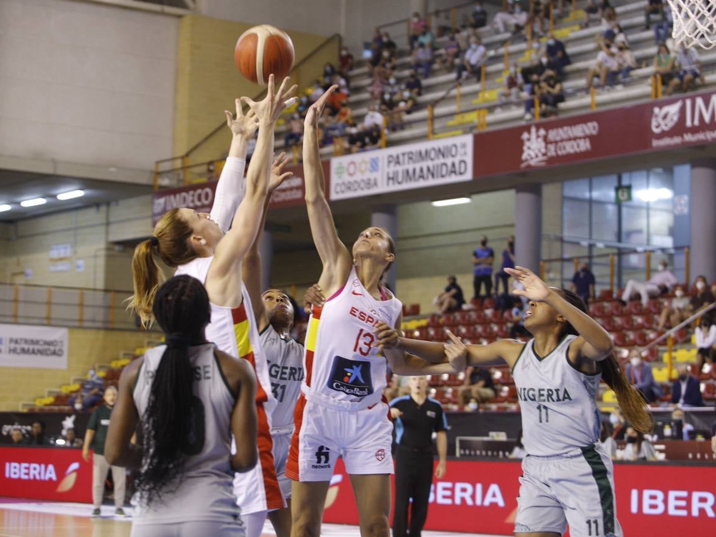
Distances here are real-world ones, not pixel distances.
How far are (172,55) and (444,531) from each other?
21.4 meters

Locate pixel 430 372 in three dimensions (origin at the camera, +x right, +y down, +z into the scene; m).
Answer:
(0.43, 0.61, 6.58)

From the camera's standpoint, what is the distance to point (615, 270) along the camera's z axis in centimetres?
2774

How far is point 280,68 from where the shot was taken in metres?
7.37

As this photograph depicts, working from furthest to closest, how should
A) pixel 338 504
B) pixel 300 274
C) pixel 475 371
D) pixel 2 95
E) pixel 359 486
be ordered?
1. pixel 300 274
2. pixel 2 95
3. pixel 475 371
4. pixel 338 504
5. pixel 359 486

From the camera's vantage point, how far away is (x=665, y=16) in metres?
24.9

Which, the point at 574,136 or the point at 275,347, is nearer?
the point at 275,347

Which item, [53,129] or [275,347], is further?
[53,129]

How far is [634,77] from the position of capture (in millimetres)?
22989

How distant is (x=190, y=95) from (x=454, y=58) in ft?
25.0

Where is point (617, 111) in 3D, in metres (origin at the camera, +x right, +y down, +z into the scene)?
(4.86, -2.93, 20.92)

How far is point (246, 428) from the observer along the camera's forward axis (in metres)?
4.07

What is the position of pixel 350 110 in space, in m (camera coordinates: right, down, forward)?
(-0.19, -4.16, 29.49)

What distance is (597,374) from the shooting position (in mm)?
6080

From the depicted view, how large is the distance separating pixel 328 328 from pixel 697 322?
13.6m

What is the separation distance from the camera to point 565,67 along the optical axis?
83.8ft

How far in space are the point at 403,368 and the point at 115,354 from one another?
25.7 metres

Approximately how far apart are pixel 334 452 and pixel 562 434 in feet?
4.62

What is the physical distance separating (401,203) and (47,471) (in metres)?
11.2

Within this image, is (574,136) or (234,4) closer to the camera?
(574,136)

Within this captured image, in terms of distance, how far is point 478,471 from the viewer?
13568 millimetres

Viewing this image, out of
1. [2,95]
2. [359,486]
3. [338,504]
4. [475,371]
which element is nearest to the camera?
[359,486]

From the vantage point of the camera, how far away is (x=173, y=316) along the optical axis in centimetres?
411
